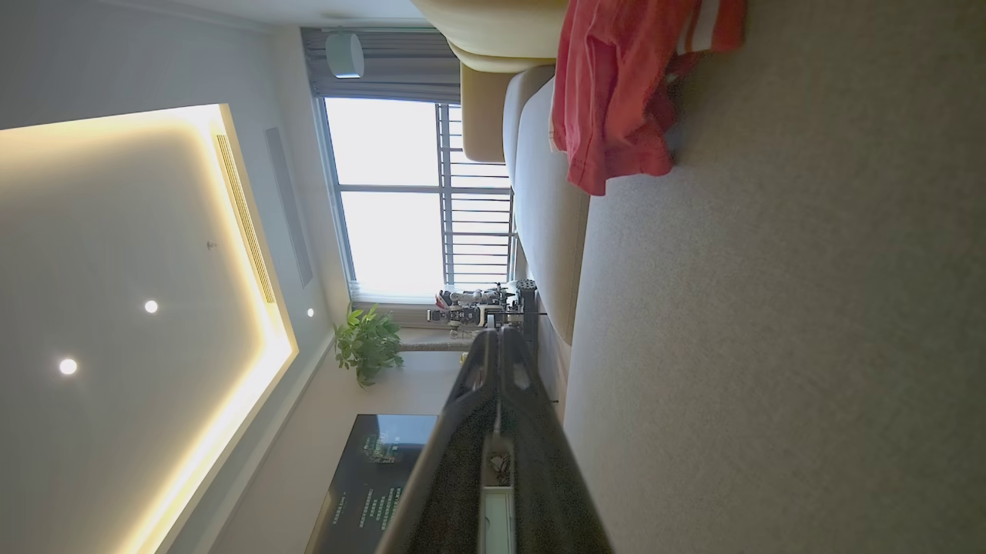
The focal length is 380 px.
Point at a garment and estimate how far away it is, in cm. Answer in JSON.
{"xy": [616, 93], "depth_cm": 19.3}
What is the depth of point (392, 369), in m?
4.020
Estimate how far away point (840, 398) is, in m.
0.130
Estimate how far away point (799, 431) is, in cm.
14.6
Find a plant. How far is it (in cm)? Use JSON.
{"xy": [369, 342], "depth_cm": 387.2}
